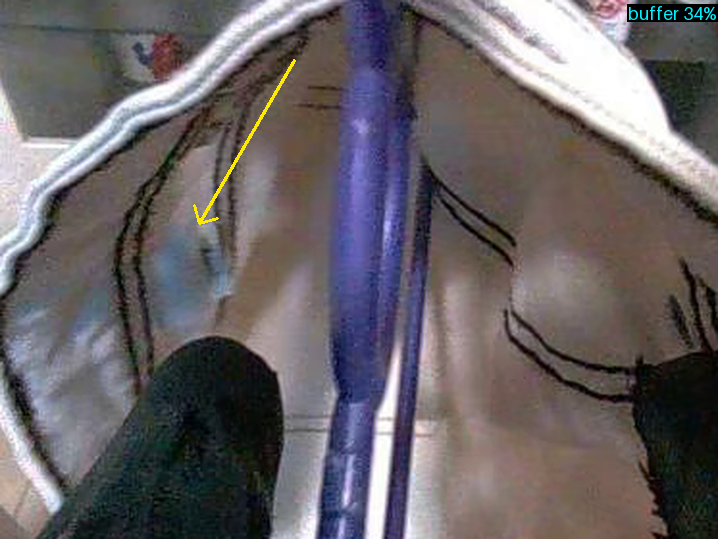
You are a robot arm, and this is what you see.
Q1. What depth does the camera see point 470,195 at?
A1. 130 mm, roughly.

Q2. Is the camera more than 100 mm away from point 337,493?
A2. No.

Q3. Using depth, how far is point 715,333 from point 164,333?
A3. About 85 mm apart.

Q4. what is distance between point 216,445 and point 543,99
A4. About 50 mm.

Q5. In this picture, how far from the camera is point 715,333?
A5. It's roughly 94 mm from the lens.

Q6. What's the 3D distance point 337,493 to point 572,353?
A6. Looks like 58 mm.

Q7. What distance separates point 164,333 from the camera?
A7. Point 164,333 sits about 131 mm away.

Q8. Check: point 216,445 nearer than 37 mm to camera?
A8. No.

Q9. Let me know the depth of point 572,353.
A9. Close to 125 mm.

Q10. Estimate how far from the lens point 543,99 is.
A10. I'd estimate 84 mm.

